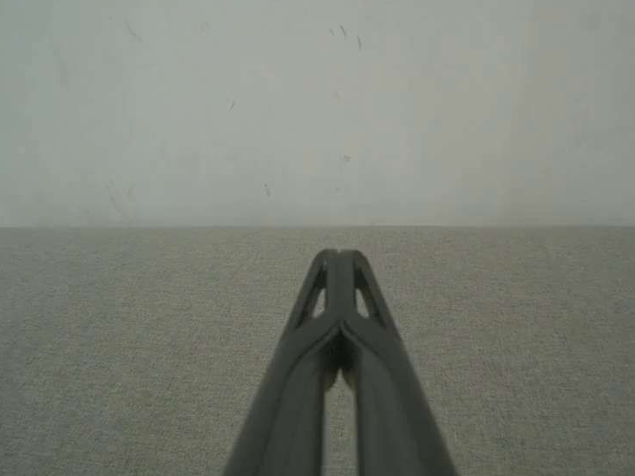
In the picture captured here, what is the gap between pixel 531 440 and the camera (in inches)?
9.52

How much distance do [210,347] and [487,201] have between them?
0.432 metres

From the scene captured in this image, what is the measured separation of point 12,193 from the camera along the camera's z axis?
0.754m

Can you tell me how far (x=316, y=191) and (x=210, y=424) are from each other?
0.409 m

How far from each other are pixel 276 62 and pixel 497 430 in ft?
1.561

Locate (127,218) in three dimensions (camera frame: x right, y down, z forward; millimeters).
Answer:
(-316, -33, 733)

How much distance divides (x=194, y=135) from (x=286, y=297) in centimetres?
35.1

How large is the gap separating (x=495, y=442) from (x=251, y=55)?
0.501 meters

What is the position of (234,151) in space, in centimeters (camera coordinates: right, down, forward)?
(-12.0, -12.7, 62.6)

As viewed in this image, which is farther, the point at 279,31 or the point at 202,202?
the point at 202,202

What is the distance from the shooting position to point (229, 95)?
1.905ft

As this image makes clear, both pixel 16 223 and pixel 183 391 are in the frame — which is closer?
pixel 183 391

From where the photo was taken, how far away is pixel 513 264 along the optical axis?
0.396 meters

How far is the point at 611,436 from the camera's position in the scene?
237 millimetres

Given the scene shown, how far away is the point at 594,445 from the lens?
234mm

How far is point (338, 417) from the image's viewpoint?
10.31 inches

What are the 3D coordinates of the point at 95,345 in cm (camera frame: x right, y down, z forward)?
(-17.1, 8.3, 34.6)

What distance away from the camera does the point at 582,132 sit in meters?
0.515

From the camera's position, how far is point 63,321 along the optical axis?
0.376 m

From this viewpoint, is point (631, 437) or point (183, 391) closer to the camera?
point (631, 437)

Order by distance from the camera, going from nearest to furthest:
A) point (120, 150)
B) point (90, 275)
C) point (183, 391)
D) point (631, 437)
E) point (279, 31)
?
point (631, 437)
point (183, 391)
point (90, 275)
point (279, 31)
point (120, 150)

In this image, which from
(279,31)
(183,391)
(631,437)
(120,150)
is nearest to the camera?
(631,437)
